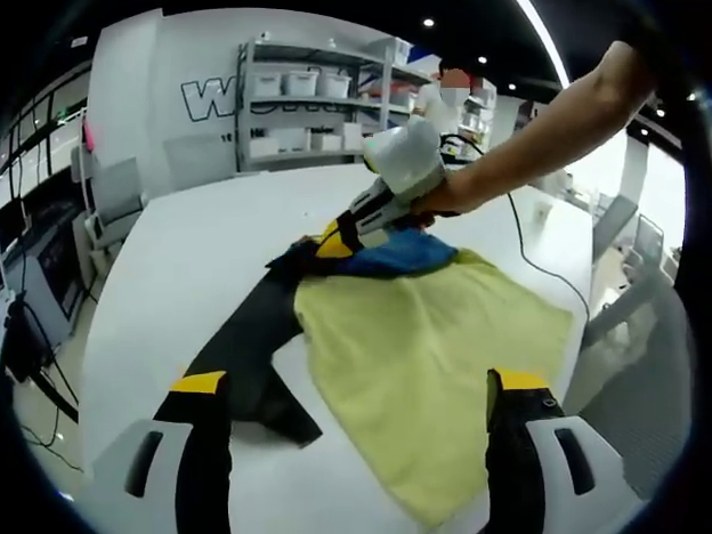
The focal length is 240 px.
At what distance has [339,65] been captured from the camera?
2.179m

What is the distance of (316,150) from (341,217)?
2275 mm

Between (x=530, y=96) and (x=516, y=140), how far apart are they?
6.106 m

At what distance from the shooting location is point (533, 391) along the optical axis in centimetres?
6.9

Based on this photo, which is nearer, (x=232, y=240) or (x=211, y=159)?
(x=232, y=240)

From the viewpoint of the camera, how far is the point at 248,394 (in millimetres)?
155

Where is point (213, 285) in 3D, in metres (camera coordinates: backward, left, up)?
(-0.310, 0.207, -0.028)

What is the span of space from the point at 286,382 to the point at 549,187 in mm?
3619

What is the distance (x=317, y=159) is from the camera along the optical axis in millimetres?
2647

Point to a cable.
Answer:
(531, 263)

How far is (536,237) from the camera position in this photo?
0.546 m

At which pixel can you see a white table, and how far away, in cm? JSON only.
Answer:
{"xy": [207, 236], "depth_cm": 43.9}

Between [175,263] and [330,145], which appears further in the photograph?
[330,145]

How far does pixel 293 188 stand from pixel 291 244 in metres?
0.405

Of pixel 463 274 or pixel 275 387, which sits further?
pixel 463 274

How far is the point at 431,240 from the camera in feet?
1.393

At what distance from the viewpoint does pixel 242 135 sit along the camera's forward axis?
6.725 feet

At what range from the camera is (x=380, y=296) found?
1.029ft

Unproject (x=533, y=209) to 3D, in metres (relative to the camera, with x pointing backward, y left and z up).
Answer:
(-0.844, -0.790, 0.254)
